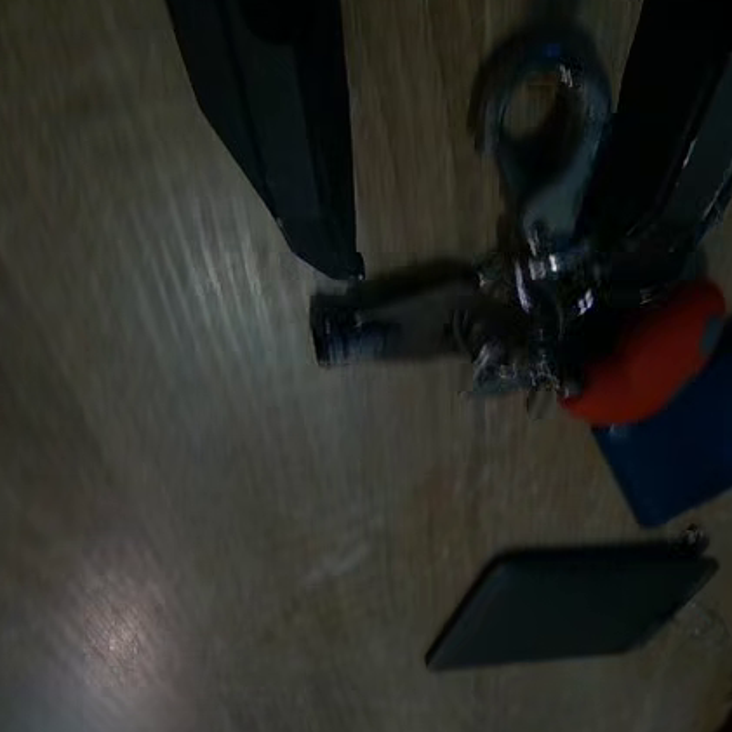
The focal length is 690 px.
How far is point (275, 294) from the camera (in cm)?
13.7
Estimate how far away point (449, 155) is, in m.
0.130
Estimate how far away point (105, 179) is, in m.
0.113
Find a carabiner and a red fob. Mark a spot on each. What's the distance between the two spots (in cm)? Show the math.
Carabiner: at (548, 134), depth ≈ 13.4 cm
Red fob: at (652, 355), depth ≈ 15.6 cm
Gap across the image ≈ 5.1 cm
Depth gap = 15.6 - 13.4 = 2.2 cm
Distance = √(gap across the image² + depth gap²) = √(5.1² + 2.2²) = 5.6 cm
